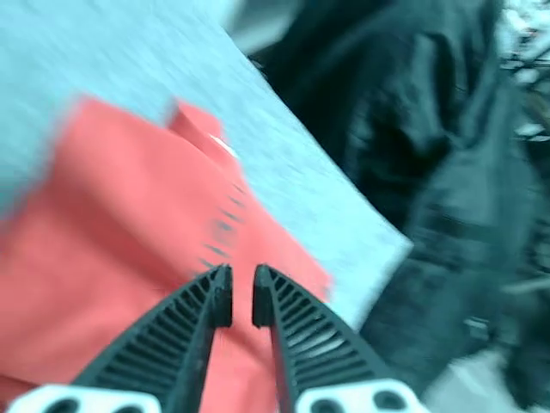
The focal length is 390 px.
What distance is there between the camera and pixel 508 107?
564mm

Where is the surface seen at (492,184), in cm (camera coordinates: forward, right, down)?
(52.6, 30.1, -2.4)

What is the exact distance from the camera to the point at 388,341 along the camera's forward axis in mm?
493

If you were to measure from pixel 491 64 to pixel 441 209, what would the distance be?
8.23 inches

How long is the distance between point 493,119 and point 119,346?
594 mm

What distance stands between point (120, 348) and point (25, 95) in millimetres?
272

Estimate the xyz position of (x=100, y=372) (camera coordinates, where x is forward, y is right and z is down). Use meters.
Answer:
(0.080, -0.035, 0.035)

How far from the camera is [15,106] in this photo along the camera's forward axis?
281mm

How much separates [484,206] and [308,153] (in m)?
0.26

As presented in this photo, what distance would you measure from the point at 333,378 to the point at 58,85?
0.31m

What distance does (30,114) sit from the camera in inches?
11.15

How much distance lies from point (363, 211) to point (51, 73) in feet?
1.05

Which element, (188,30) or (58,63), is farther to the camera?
(188,30)

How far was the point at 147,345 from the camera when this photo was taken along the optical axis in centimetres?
9.1

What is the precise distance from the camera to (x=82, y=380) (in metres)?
0.08

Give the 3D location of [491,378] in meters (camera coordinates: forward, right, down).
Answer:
(1.296, 0.740, 0.584)

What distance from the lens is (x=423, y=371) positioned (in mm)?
504

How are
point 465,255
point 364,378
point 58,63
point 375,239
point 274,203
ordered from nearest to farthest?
point 364,378 < point 58,63 < point 274,203 < point 375,239 < point 465,255

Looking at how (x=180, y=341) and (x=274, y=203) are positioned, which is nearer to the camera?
(x=180, y=341)

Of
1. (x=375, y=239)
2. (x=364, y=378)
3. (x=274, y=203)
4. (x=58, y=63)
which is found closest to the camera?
(x=364, y=378)

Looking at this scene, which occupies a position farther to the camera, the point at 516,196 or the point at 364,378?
the point at 516,196

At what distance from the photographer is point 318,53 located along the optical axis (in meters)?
0.56

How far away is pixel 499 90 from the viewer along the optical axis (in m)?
0.56
